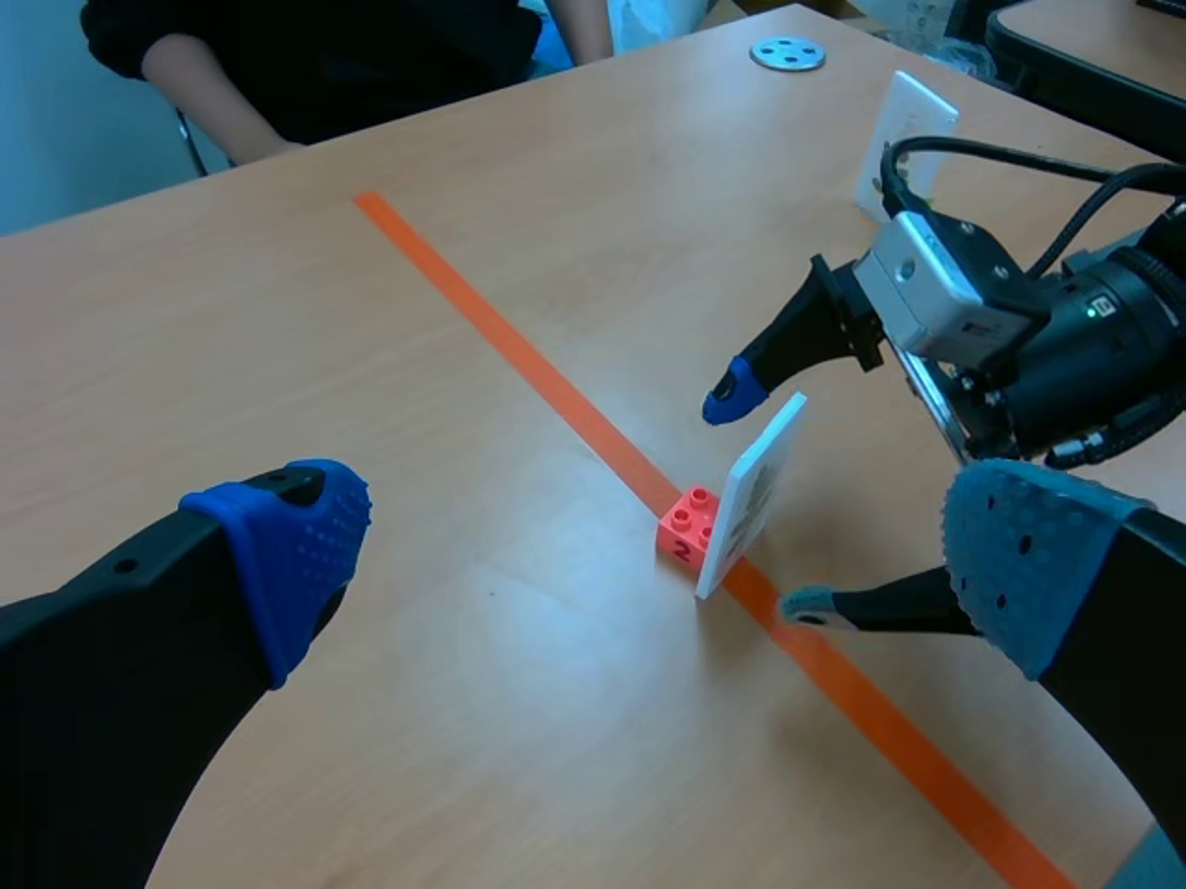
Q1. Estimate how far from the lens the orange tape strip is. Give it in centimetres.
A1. 28.6 cm

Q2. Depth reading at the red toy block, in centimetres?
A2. 35.2 cm

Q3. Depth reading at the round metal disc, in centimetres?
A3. 72.7 cm

